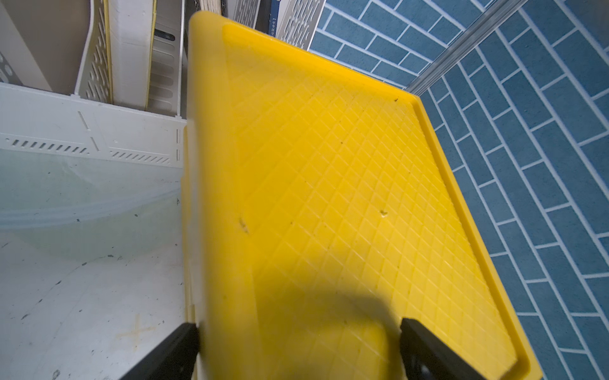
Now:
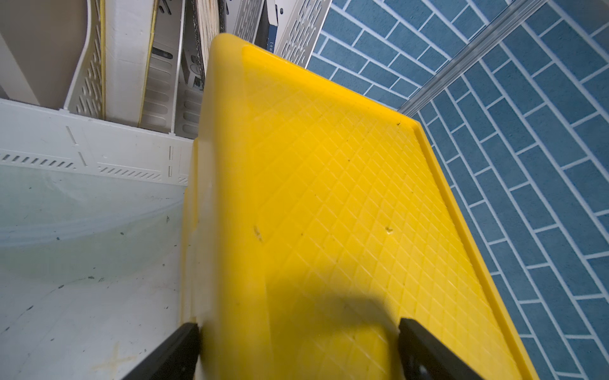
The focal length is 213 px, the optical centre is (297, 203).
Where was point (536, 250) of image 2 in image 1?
[546, 229]
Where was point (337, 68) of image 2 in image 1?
[343, 45]
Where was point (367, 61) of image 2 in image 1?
[375, 35]
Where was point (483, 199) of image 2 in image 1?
[494, 179]
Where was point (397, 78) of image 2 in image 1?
[406, 53]
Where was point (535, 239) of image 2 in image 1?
[546, 218]
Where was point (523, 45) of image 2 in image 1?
[544, 10]
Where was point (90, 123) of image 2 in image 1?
[100, 107]
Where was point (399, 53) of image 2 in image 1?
[408, 25]
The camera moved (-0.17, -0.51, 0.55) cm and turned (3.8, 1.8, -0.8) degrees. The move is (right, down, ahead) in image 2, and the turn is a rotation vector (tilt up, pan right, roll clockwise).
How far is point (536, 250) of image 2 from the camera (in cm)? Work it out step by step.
In image 1: (546, 229)
Lens distortion: small
Without the rotation = (546, 229) rotated by (-3.8, -1.8, 0.8) degrees = (533, 246)
Parallax in y = 246 - 250 = -4 px, too small to triangulate
Depth by eye ≈ 44.9 cm
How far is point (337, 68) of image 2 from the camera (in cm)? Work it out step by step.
In image 1: (343, 45)
Lens distortion: small, but non-square pixels can throw off triangulation
Depth by eye ≈ 50.3 cm
